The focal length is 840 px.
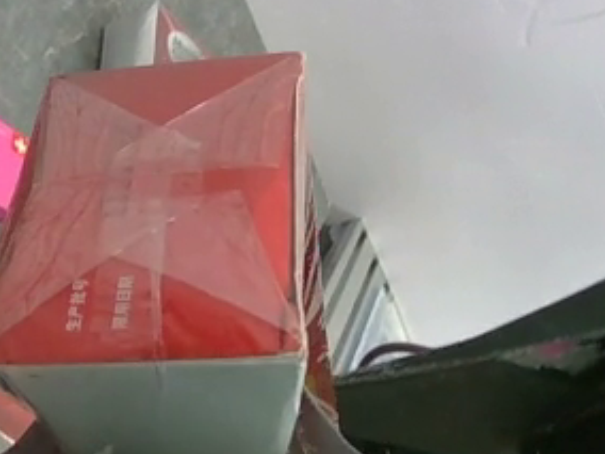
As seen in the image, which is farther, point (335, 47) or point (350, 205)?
point (350, 205)

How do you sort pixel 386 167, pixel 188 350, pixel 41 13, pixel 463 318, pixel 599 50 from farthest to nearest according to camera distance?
1. pixel 463 318
2. pixel 386 167
3. pixel 599 50
4. pixel 41 13
5. pixel 188 350

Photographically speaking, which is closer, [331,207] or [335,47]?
[335,47]

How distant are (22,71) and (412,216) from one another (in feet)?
1.454

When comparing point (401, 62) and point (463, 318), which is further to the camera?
point (463, 318)

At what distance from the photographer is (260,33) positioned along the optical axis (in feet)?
2.350

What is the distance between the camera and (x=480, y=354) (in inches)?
7.63

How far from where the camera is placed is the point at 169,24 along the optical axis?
18.69 inches

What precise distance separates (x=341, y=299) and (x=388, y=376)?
516 millimetres

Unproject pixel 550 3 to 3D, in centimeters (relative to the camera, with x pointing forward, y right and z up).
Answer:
(66.7, 18.4, 16.7)

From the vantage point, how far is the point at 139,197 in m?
0.099

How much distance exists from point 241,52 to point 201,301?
22.98 inches

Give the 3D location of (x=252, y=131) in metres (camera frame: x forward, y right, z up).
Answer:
(0.108, -0.007, 0.012)

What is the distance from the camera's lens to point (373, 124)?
0.737 meters

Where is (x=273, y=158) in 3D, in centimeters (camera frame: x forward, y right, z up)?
(10.4, -0.4, 0.8)

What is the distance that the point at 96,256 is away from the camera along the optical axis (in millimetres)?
92

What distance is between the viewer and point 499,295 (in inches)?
31.27

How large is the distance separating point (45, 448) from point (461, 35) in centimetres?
63.4

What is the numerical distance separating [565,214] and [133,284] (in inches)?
27.41

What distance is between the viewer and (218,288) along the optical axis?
0.090 metres

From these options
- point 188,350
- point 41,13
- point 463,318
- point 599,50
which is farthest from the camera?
point 463,318

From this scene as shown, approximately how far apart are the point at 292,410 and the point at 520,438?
0.145m

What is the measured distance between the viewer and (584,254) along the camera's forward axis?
2.488 feet
